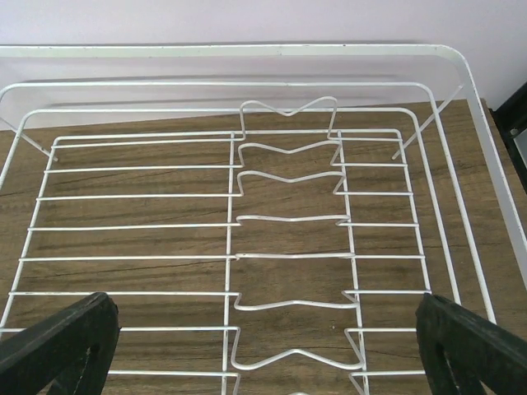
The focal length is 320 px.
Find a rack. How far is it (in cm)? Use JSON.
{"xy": [333, 137], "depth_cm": 35.4}
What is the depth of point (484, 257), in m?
0.301
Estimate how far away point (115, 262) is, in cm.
30.2
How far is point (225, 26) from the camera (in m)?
0.266
